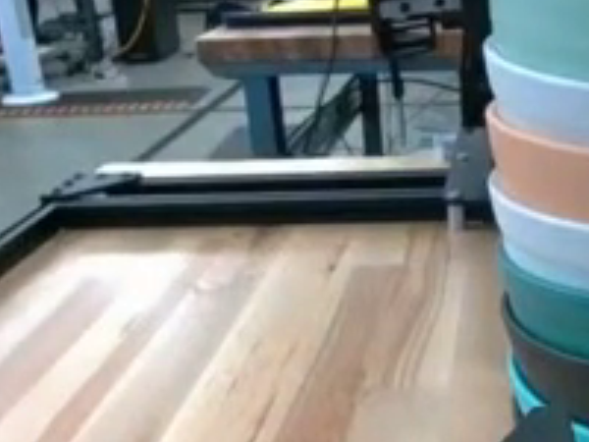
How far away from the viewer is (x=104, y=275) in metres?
0.706

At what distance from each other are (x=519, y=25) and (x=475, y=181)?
51.6 cm

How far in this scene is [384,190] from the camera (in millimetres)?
784

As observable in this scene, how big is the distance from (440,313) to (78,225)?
1.155 ft

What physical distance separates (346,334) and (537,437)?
0.476 metres

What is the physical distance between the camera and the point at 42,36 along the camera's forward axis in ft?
20.009

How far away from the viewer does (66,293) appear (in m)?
0.682

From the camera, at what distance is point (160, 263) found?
0.720 m

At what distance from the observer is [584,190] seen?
216 millimetres

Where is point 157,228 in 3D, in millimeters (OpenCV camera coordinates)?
(-102, 7, 796)

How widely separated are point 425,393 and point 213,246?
294 mm

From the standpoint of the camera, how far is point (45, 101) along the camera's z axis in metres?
5.608

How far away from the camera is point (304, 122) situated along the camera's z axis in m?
2.141

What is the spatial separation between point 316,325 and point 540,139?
36.9 cm

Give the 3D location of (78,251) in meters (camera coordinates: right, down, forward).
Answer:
(-0.154, 0.025, 0.761)

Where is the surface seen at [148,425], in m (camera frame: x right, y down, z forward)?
(-0.069, 0.102, 0.493)

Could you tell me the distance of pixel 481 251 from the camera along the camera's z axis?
26.34 inches
